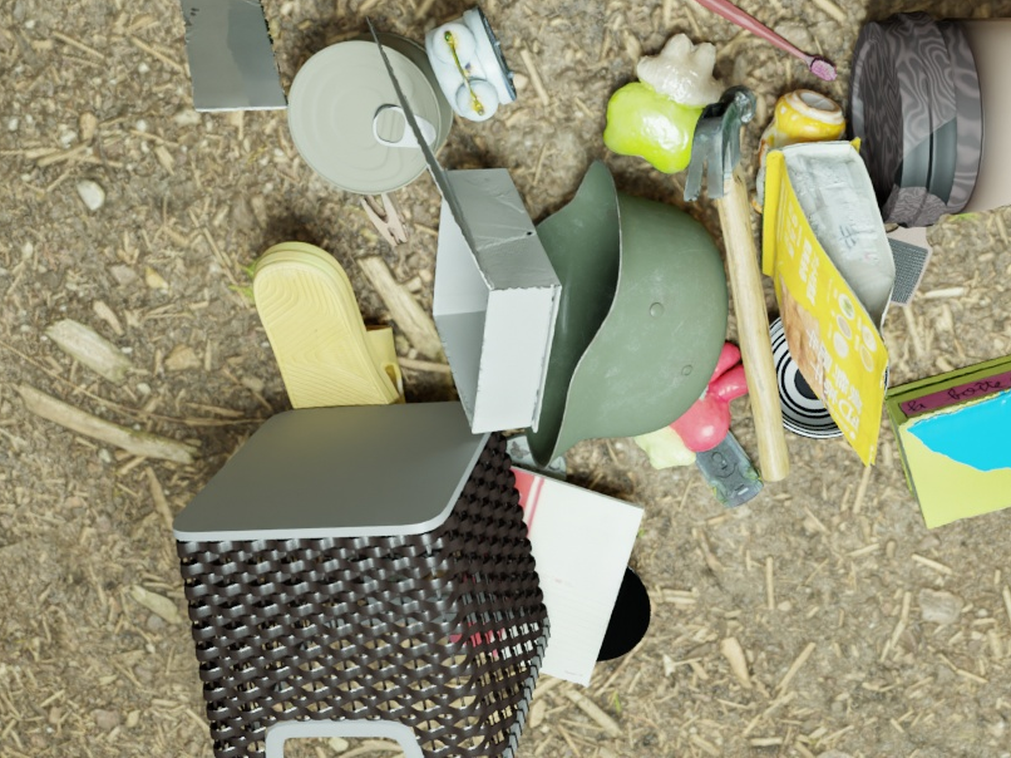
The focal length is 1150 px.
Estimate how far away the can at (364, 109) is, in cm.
98.2
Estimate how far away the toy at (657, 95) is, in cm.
98.5
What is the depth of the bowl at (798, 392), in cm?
105.2
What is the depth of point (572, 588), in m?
1.118
